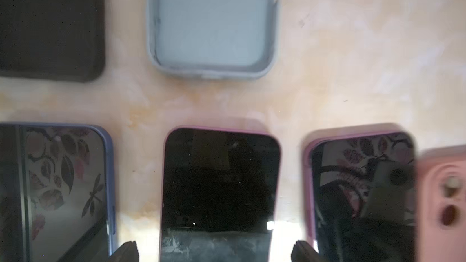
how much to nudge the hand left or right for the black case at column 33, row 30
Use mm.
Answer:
left by 100 millimeters
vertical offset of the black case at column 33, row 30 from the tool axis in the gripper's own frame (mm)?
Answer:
up by 95 millimeters
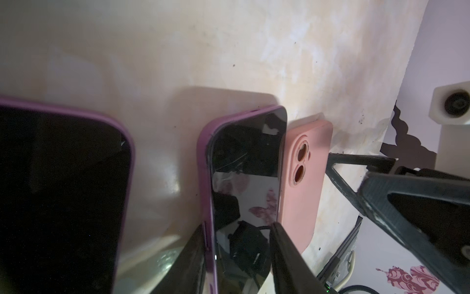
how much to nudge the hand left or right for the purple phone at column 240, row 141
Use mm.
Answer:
right by 3 millimeters
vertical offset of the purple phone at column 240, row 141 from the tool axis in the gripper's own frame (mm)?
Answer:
up by 50 millimeters
